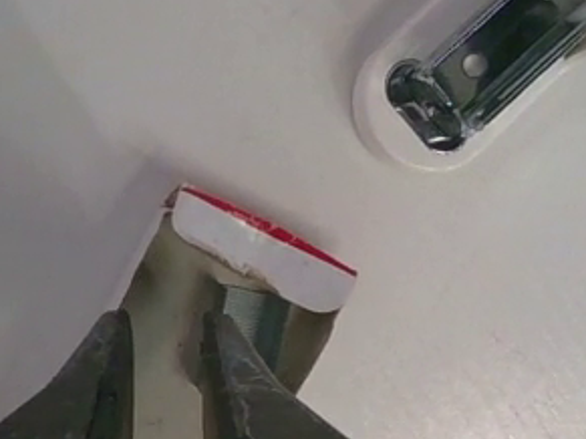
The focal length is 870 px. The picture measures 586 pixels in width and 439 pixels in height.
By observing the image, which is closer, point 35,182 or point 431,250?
point 35,182

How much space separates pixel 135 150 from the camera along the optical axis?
0.160 metres

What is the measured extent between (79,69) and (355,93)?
0.052 meters

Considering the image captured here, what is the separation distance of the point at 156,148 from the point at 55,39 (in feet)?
0.089

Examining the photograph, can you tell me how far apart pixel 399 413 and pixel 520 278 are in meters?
0.037

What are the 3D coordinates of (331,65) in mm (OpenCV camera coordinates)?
(7, -30, 170)

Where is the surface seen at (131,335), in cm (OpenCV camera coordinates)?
(-2.7, 1.9, 14.2)

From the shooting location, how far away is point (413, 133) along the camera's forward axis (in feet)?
0.544

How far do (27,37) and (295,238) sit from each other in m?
0.062

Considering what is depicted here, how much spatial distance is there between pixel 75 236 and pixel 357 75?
62mm

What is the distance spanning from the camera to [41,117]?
15.5 cm

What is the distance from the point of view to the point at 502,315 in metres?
0.181

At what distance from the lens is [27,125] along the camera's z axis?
0.154m

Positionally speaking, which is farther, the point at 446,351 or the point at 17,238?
the point at 446,351

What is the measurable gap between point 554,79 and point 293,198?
5.5 cm

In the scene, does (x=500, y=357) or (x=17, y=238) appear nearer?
(x=17, y=238)

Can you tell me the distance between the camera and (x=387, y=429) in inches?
6.89

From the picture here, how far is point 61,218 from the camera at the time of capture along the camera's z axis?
0.157 meters

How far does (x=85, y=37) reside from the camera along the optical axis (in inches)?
6.18

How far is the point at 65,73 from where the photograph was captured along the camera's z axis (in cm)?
15.6

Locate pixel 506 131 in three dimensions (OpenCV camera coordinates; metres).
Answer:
(0.042, -0.017, 0.180)
